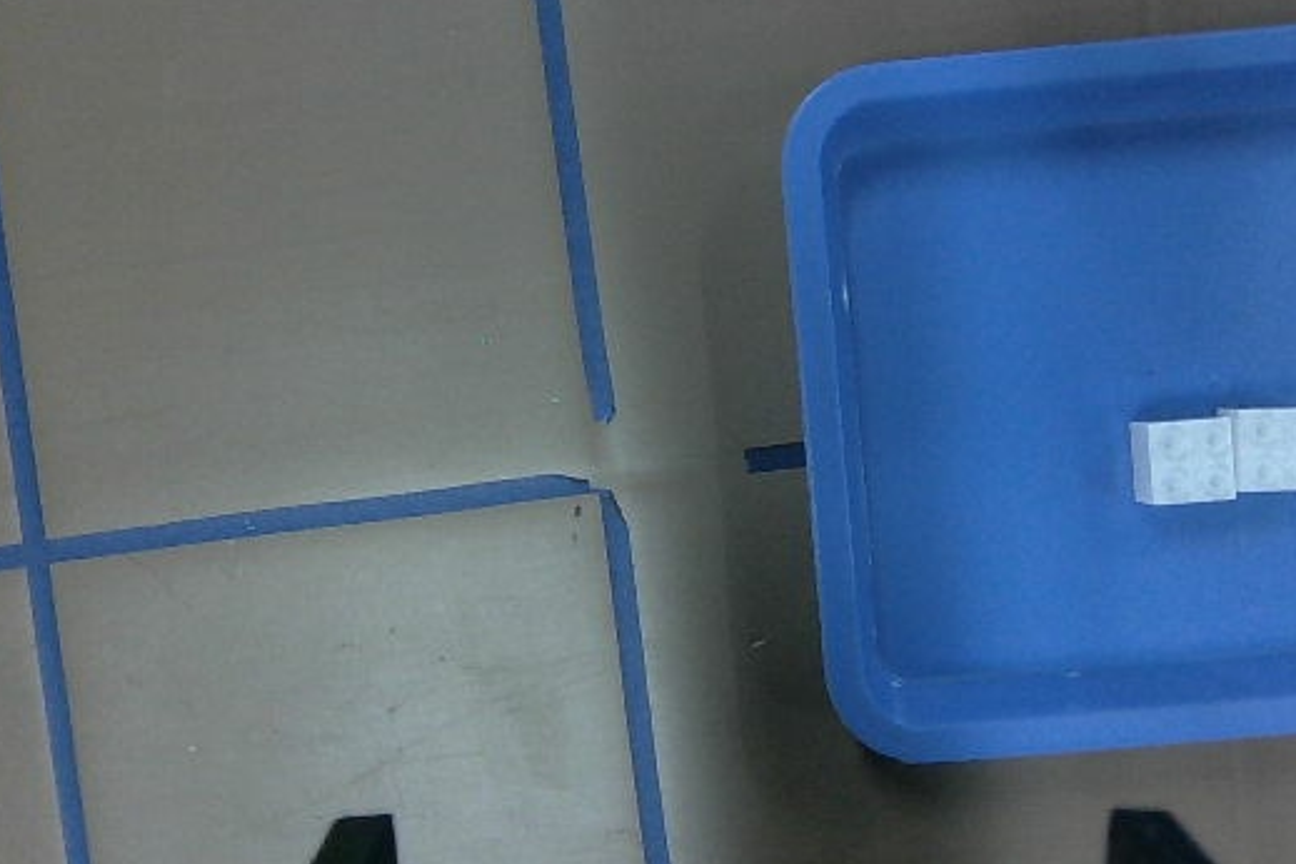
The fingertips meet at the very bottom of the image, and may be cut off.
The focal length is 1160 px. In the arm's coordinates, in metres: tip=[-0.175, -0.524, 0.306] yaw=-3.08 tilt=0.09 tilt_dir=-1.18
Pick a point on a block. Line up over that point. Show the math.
Block: at (1179, 455)
Where the gripper would land: (722, 534)
Gap right in the image ≈ 0.175 m
Gap up in the image ≈ 0.032 m
Image right, in the arm's axes = (cos(yaw), sin(yaw)) = (cos(-3.08), sin(-3.08)) = (-0.998, -0.062)
Image up, in the arm's axes = (-sin(yaw), cos(yaw)) = (0.062, -0.998)
Move = gap right · image right + gap up · image up = 0.175 · (-0.998, -0.062) + 0.032 · (0.062, -0.998) = (-0.173, -0.043) m
Goal = tip + move = (-0.175, -0.524) + (-0.173, -0.043) = (-0.348, -0.567) m
Distance to move = √((-0.173)² + (-0.043)²) = 0.178 m
Lined up to begin with (within 0.02 m)? 0.178 ≥ 0.02, so no
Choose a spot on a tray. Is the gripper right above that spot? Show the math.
Tray: at (1057, 243)
Where the gripper would land: (722, 534)
Gap right in the image ≈ 0.135 m
Gap up in the image ≈ 0.117 m
Image right, in the arm's axes = (cos(yaw), sin(yaw)) = (cos(-3.08), sin(-3.08)) = (-0.998, -0.062)
Image up, in the arm's axes = (-sin(yaw), cos(yaw)) = (0.062, -0.998)
Move = gap right · image right + gap up · image up = 0.135 · (-0.998, -0.062) + 0.117 · (0.062, -0.998) = (-0.127, -0.125) m
Goal = tip + move = (-0.175, -0.524) + (-0.127, -0.125) = (-0.302, -0.649) m
Distance to move = √((-0.127)² + (-0.125)²) = 0.178 m
Lined up (within 0.02 m)? 0.178 ≥ 0.02, so no
